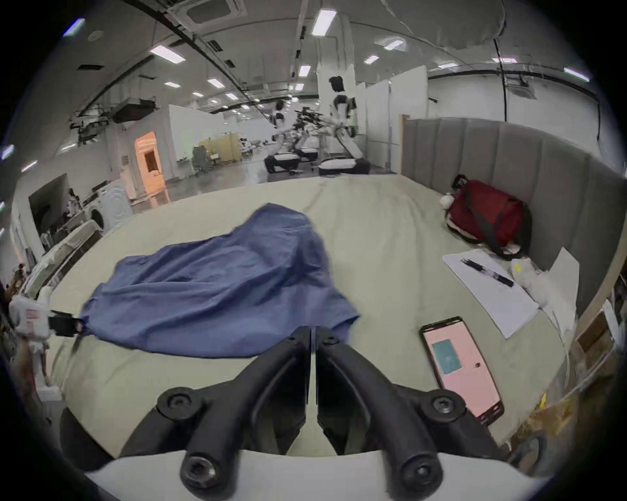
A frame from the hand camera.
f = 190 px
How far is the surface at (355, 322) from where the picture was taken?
~23.4 cm.
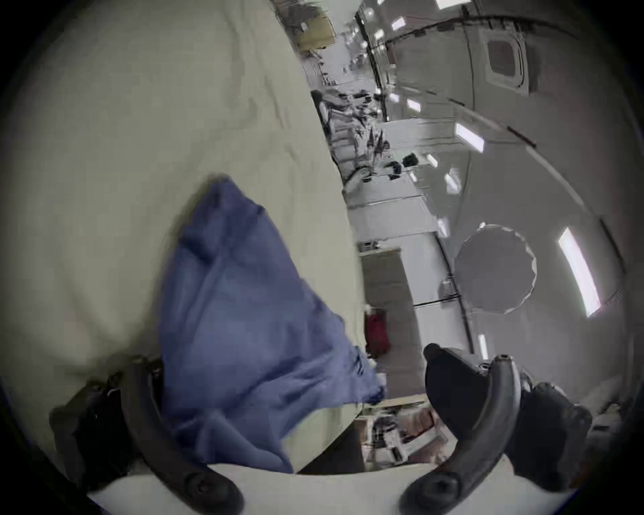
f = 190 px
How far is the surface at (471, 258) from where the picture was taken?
~139.6 cm.
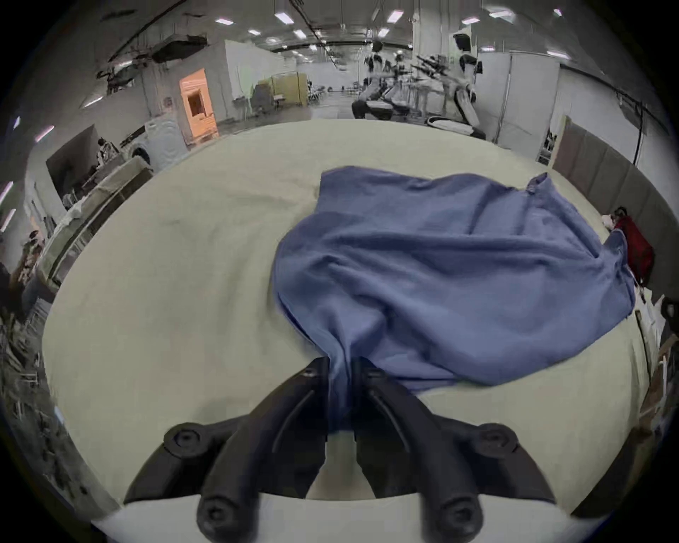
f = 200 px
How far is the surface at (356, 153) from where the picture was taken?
~35.8 cm.
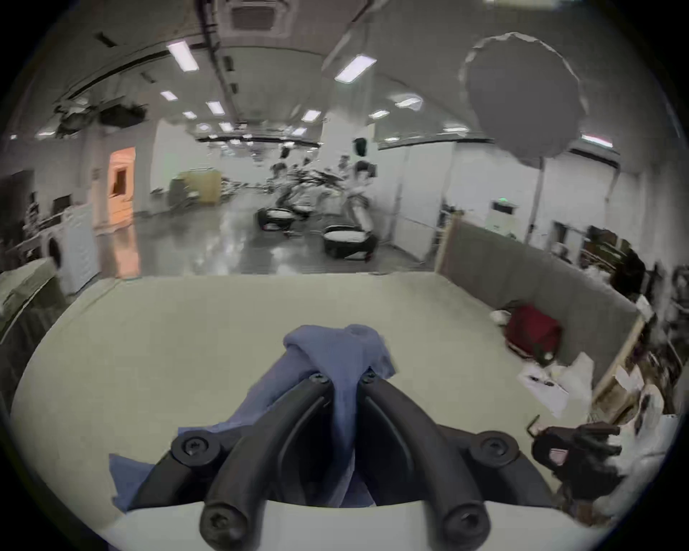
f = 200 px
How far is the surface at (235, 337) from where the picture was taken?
~49.6 cm.
